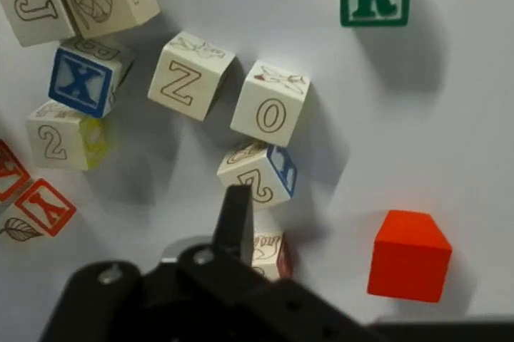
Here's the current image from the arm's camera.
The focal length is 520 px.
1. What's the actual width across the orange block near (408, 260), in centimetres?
4 cm
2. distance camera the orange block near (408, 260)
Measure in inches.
11 in
